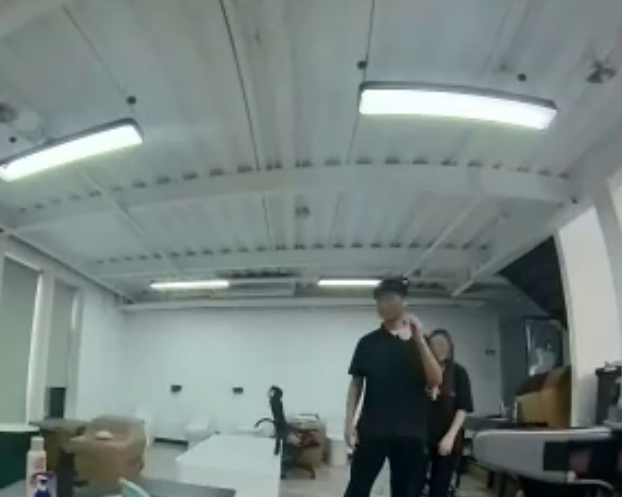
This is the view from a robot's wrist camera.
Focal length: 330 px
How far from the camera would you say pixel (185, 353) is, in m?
around 4.635 meters
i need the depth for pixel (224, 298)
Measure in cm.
around 489.6 centimeters
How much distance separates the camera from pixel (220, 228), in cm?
around 375.6 centimeters
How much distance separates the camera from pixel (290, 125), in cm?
around 242.2 centimeters
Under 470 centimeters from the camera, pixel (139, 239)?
yes
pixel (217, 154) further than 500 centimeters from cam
no
